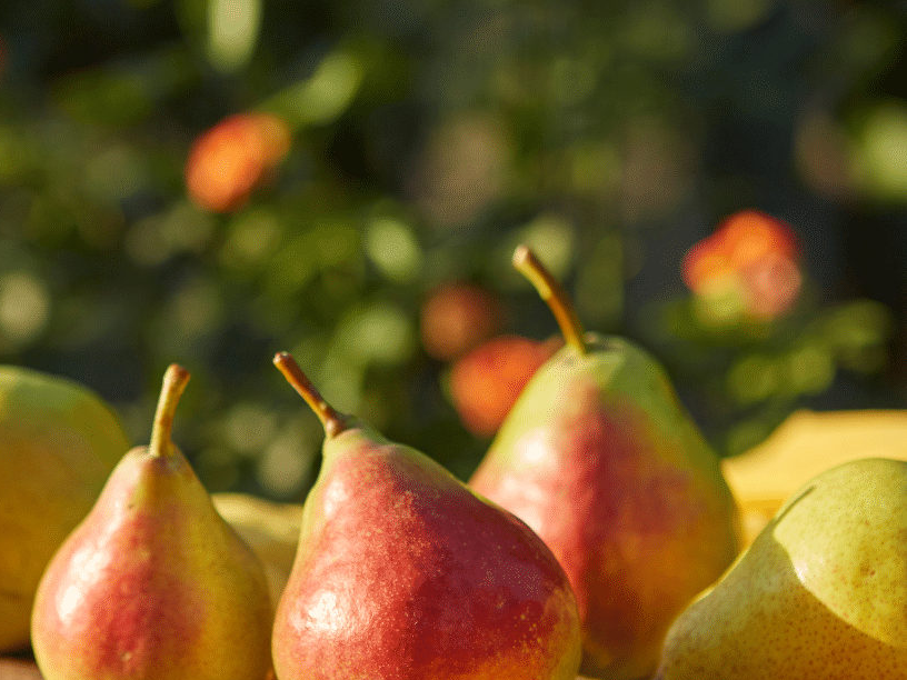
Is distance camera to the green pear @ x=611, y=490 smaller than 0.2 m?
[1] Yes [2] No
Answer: 2
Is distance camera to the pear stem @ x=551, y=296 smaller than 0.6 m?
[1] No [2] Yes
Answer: 2
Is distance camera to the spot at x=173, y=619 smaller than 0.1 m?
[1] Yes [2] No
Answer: 2
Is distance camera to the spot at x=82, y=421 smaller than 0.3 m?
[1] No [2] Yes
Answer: 1
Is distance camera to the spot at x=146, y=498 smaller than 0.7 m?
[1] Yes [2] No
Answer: 1
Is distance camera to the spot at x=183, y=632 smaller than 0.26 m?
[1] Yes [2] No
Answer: 2
